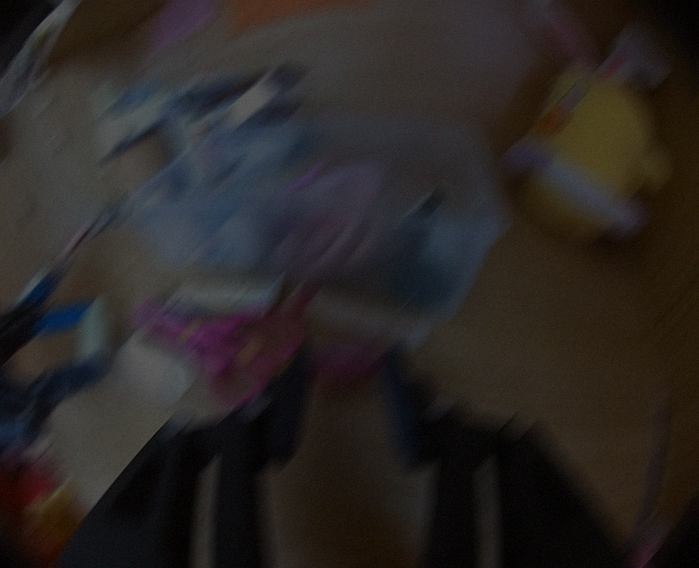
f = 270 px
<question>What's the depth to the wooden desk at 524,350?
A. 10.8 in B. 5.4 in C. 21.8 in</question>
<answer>B</answer>
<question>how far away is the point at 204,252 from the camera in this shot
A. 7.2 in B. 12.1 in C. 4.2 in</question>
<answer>A</answer>
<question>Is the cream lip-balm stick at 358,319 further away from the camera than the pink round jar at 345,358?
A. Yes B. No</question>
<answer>A</answer>
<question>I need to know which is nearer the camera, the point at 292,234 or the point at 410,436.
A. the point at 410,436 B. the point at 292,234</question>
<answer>A</answer>
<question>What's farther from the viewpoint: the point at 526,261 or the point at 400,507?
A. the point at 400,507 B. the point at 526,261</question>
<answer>B</answer>
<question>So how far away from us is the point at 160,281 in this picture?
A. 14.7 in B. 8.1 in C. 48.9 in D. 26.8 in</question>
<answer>B</answer>
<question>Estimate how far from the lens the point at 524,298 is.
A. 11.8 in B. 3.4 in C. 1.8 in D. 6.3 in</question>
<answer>D</answer>
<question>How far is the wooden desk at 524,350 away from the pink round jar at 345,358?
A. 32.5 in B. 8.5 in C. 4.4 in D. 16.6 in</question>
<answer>C</answer>
